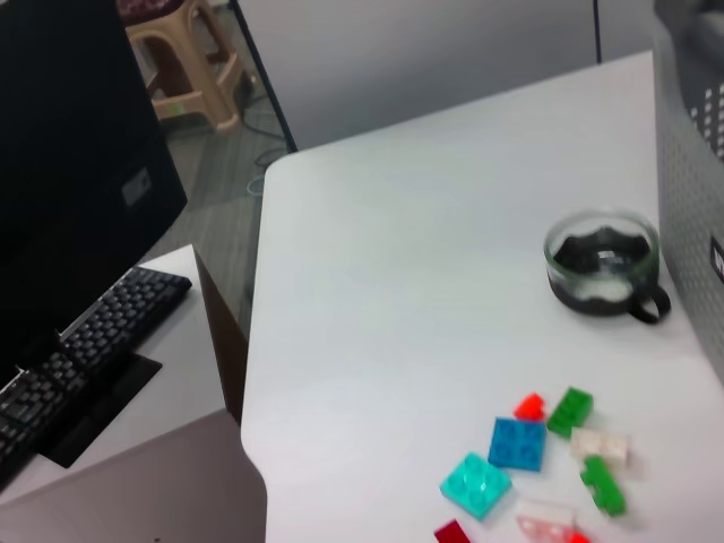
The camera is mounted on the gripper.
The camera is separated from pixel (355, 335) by 54 centimeters.
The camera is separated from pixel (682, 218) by 41 centimeters.
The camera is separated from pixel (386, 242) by 61 centimeters.
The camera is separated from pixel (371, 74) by 82 centimeters.
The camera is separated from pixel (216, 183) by 218 centimeters.
